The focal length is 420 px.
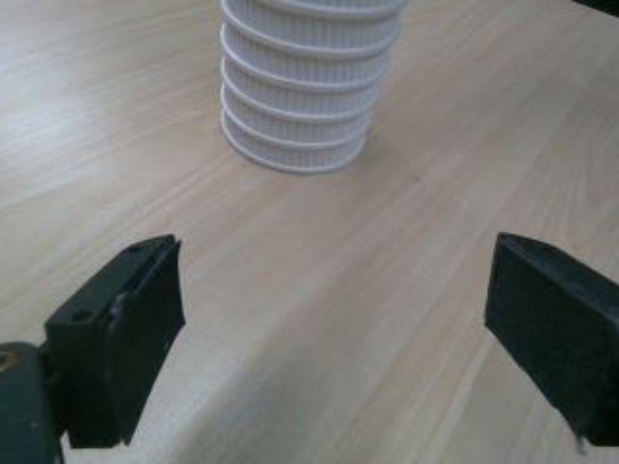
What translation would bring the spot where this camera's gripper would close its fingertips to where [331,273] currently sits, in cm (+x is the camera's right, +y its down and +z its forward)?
(0.4, 0.9, 5.9)

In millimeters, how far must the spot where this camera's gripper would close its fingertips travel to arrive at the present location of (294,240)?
68

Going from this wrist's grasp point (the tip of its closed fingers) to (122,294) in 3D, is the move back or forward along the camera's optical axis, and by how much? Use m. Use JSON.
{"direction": "back", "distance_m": 0.043}

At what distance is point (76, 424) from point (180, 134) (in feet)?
0.561

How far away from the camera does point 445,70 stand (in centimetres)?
30.4

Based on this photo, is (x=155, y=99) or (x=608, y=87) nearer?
(x=155, y=99)

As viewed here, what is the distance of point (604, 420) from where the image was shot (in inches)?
2.72

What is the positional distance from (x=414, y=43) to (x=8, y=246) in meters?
0.302

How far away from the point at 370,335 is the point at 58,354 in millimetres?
114

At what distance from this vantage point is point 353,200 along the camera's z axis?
0.662 feet

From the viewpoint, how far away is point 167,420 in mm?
127

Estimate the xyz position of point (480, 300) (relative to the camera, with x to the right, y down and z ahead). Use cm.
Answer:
(7.0, 2.8, 17.6)

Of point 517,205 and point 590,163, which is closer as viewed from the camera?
point 517,205

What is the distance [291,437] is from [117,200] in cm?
12.1

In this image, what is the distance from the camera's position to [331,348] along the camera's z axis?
151mm

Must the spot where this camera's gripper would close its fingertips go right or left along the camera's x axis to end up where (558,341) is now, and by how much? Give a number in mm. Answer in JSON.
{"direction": "right", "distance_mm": 40}

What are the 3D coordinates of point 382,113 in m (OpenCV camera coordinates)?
(0.044, -0.072, 0.255)

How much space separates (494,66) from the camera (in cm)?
32.1

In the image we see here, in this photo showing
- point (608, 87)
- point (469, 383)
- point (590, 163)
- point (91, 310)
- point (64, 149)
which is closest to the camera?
point (91, 310)

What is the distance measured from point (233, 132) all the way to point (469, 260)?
0.127 meters

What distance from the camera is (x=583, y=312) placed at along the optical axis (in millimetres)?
71

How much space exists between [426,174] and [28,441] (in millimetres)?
208

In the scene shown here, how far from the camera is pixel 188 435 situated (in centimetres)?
12.5

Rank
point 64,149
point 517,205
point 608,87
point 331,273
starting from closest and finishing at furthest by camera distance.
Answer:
point 331,273 → point 64,149 → point 517,205 → point 608,87

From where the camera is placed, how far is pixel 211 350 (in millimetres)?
143

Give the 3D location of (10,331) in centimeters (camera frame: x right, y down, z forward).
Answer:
(-10.0, 3.3, 13.6)

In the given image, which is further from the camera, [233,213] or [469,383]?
[233,213]
